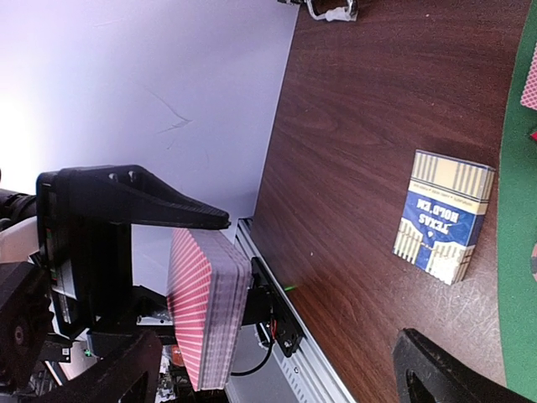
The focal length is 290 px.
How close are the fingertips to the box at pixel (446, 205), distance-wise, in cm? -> about 16.4 centimetres
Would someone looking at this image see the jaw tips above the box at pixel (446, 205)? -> no
